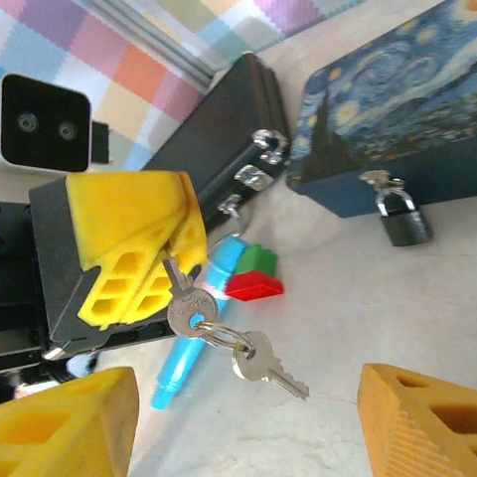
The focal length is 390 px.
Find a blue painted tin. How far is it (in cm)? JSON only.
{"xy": [404, 99], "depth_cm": 27.7}
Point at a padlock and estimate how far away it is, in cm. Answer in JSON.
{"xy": [403, 222], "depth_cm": 30.1}
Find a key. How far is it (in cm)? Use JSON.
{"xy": [188, 303], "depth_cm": 13.4}
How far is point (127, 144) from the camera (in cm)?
79.0
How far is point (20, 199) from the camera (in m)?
0.18
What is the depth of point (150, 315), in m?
0.16
